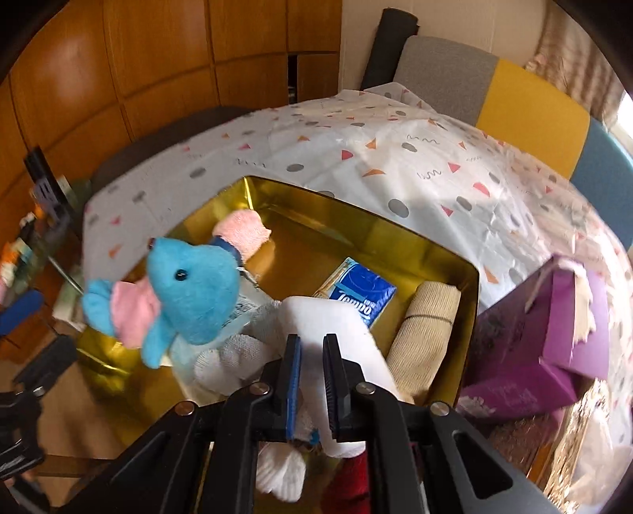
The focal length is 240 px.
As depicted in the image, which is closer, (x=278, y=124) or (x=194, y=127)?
(x=278, y=124)

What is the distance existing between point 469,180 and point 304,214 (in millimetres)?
315

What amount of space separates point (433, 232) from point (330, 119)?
396 mm

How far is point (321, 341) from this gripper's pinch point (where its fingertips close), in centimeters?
0.6

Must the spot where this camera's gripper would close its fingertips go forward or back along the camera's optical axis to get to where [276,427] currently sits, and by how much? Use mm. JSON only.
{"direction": "back", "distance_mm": 63}

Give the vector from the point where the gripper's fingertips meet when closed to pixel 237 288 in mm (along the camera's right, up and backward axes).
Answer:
(-50, 29, -30)

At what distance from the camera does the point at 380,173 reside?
32.6 cm

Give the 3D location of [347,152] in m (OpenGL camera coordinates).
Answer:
(0.064, 0.217, -0.382)

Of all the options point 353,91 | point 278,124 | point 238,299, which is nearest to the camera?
point 238,299

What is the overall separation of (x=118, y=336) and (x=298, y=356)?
5.98 inches

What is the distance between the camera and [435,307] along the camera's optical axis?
0.18 m

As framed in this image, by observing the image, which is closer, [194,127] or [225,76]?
[194,127]

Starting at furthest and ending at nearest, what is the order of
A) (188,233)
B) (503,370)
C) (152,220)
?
1. (152,220)
2. (188,233)
3. (503,370)

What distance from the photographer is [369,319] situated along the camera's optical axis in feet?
0.60

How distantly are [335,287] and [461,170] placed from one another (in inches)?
14.10

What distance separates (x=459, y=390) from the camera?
125 mm

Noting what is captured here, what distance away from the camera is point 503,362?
11.1cm

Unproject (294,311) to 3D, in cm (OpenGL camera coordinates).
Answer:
(-0.9, -1.9, -13.2)

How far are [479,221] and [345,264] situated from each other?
0.842ft

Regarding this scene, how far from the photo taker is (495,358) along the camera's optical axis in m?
0.12

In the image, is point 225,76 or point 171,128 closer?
point 171,128

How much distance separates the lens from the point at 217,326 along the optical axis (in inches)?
5.60

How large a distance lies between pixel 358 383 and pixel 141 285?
16.1 cm

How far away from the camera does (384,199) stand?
0.30m

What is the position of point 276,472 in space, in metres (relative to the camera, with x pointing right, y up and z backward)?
(-0.021, -0.119, -0.111)

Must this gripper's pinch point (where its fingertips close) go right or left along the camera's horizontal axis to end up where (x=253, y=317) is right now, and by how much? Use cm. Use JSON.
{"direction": "left", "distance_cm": 4.0}

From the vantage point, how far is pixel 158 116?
627mm
